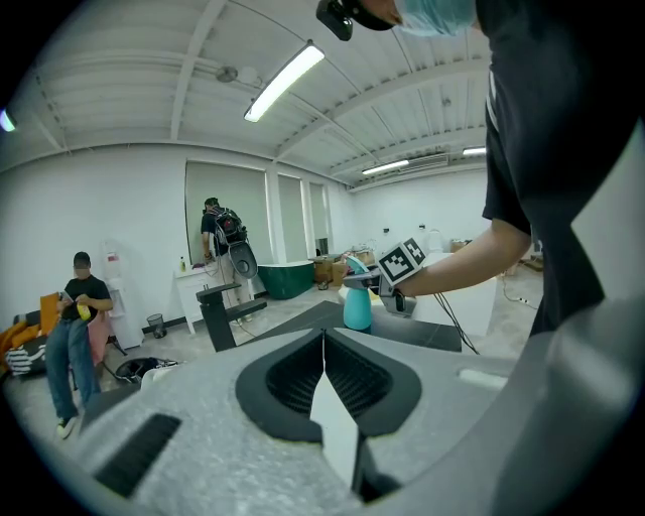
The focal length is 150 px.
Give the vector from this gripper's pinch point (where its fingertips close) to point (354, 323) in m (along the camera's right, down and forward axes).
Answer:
(0.079, 0.138, 0.293)

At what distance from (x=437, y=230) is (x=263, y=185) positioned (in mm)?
4531

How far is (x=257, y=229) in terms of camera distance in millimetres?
2907

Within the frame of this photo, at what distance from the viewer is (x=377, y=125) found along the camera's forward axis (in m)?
2.165

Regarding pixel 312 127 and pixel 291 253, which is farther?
pixel 291 253

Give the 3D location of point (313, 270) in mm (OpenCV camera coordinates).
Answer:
(-202, 331, 3265)

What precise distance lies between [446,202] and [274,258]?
15.092ft

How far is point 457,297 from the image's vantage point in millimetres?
1165

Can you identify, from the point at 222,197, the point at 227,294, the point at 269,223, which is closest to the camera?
the point at 227,294

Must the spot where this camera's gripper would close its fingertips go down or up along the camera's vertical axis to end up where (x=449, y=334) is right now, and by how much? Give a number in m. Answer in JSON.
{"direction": "down", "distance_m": 0.142}

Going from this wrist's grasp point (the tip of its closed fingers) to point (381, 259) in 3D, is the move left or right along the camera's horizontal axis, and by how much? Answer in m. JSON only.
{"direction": "right", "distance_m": 0.111}

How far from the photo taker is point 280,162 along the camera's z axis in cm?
313.4

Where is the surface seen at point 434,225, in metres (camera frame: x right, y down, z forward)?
(3.073, -0.831, 3.612)

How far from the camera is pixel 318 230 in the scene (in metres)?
4.279

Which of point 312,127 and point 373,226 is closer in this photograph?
point 312,127

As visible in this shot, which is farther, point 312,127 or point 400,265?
point 312,127

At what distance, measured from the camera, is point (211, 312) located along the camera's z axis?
0.262m

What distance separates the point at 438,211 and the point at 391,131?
8.125ft

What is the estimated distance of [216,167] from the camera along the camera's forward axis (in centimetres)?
217.6

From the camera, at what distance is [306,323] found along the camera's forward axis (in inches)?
18.29

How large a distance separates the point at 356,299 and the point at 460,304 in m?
1.489

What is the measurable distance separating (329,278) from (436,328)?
2.875 meters

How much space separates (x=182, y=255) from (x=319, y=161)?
3.582m

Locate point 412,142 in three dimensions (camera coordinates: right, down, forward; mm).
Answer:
(1907, -2411, 2532)

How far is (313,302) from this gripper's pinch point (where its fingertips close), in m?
2.455

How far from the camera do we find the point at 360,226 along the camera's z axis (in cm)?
505.8

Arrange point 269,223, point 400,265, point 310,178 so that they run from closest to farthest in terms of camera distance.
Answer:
point 400,265
point 269,223
point 310,178
